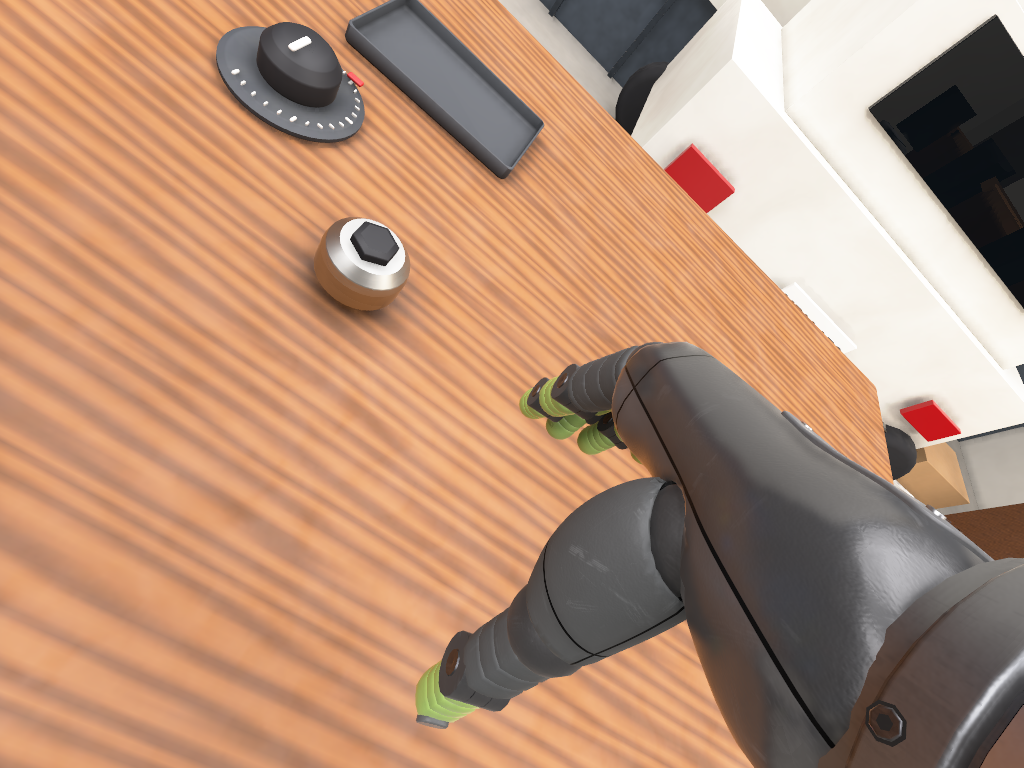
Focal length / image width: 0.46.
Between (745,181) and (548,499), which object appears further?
(745,181)

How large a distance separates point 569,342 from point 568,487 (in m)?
0.162

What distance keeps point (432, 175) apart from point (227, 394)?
313 mm

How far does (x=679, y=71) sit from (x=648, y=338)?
1.967 meters

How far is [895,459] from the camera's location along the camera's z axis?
223.2cm

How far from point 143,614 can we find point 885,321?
2316 mm

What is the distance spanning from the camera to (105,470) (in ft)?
0.881

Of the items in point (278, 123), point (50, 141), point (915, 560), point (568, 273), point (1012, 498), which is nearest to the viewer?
point (915, 560)

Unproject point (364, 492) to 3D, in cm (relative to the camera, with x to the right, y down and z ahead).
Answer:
(-10.4, 7.6, 34.3)

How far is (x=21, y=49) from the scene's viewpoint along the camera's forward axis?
0.330m

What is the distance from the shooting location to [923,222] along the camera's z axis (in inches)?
64.80

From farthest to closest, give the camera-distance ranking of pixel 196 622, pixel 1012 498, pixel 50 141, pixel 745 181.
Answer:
pixel 1012 498, pixel 745 181, pixel 50 141, pixel 196 622

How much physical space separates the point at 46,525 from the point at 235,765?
15.6 centimetres

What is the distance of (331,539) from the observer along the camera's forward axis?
0.319 meters

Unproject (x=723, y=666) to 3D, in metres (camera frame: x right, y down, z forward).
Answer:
(0.032, 0.043, 0.073)

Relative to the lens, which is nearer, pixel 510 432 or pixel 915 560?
pixel 915 560

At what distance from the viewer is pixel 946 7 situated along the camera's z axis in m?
1.272

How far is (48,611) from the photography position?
0.236 m

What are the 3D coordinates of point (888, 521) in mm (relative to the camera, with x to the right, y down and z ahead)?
(53, 19, 69)

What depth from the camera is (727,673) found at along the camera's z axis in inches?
2.86

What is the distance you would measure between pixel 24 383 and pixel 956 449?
5316mm

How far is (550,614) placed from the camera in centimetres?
10.6

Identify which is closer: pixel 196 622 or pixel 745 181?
pixel 196 622
